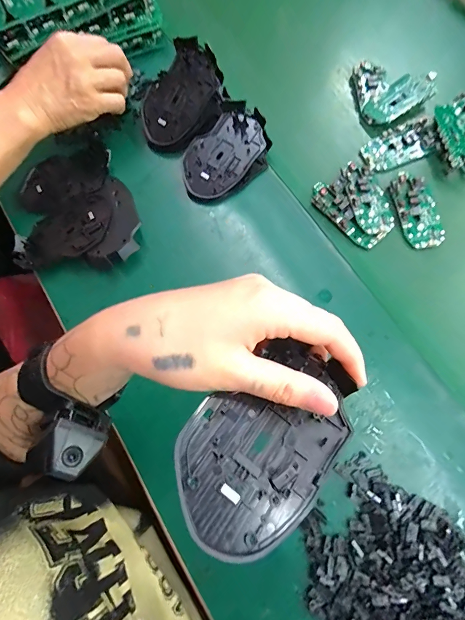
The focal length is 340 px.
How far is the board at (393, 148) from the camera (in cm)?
41.4
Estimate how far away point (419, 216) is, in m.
0.387
